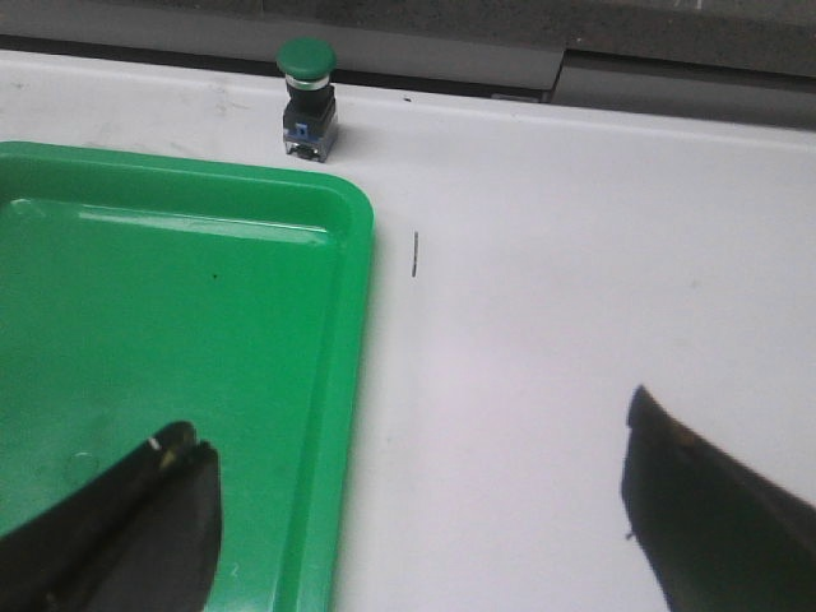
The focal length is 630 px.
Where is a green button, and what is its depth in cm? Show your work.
Pixel: (307, 97)
Opposite edges: (306, 38), (306, 154)
Span in pixels = 154 − 38 = 116 px
Actual span ≈ 7.8 cm
Distance from the camera = focal length × actual span ÷ span in pixels = 630 × 7.8 ÷ 116 = 42.4 cm
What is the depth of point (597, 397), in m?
0.366
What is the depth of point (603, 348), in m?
0.386
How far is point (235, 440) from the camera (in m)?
0.329
